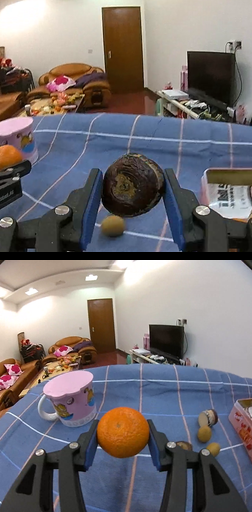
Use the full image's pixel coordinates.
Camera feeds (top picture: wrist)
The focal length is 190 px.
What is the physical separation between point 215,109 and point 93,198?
1.622m

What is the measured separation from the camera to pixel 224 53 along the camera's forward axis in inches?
52.82

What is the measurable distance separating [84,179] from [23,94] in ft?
11.712

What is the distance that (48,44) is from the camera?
3.770m

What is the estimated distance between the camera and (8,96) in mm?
2979

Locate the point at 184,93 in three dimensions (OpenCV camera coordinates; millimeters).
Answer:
(673, -378, 2125)

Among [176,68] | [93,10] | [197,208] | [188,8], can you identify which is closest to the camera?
[197,208]

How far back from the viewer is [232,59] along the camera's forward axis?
127.4cm

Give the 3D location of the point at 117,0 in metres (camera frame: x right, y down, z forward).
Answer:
(-0.223, -2.881, 3.719)

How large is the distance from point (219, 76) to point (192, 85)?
1.739 feet

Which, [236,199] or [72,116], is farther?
[72,116]

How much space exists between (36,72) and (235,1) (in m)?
4.054

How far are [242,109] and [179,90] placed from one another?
104.9 centimetres

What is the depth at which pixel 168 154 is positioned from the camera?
31.3cm

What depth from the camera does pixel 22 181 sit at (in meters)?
0.288

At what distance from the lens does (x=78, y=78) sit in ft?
11.643

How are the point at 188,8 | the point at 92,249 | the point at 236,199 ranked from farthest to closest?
the point at 188,8, the point at 236,199, the point at 92,249

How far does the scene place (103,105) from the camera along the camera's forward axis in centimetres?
338.0

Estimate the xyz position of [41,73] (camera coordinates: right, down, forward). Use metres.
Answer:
(-1.939, -1.191, 3.942)

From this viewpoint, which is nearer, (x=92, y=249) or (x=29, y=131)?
(x=92, y=249)

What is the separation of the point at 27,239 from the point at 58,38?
4474 mm

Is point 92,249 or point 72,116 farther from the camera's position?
point 72,116

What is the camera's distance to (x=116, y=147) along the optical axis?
0.350 m
